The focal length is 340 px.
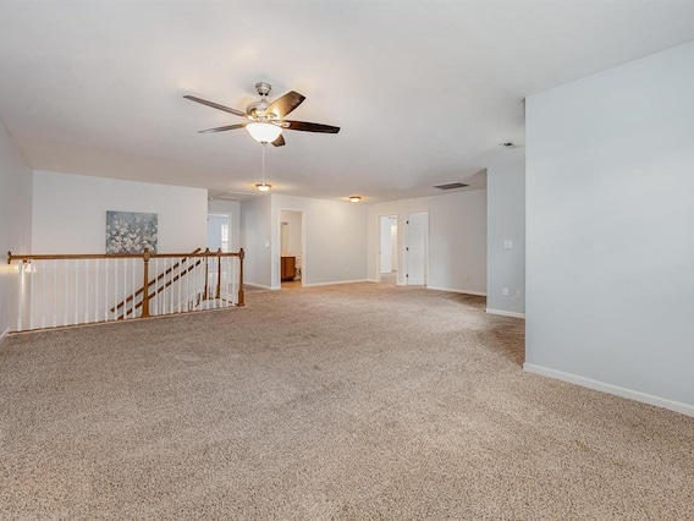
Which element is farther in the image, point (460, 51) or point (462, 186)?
point (462, 186)

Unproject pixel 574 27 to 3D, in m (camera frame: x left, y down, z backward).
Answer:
(-1.39, -1.42, -2.04)

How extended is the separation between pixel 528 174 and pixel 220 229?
10107 mm

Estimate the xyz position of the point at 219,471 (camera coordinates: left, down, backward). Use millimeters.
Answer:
(598, 988, -1580)

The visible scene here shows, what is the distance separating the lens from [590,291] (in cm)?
259

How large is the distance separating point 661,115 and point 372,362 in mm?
2842

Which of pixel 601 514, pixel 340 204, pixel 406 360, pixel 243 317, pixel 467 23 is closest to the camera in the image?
pixel 601 514

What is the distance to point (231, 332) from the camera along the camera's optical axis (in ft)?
13.9

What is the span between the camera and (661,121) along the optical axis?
7.44 feet

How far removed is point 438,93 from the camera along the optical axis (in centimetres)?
294

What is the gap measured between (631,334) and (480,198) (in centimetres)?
553

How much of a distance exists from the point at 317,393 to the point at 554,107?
2988mm

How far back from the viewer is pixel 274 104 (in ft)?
8.92

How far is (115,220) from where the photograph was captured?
6703 mm

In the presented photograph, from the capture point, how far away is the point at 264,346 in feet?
11.9

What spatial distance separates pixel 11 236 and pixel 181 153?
2.30 m

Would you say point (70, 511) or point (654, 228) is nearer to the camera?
point (70, 511)

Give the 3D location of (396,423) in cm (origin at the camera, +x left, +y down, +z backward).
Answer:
(-30, 98, -202)

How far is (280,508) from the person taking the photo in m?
1.35

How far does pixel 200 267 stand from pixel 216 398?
19.1 feet

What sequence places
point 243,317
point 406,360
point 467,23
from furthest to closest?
point 243,317, point 406,360, point 467,23

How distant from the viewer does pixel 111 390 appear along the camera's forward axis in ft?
8.15

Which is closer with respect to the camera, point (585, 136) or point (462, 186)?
point (585, 136)
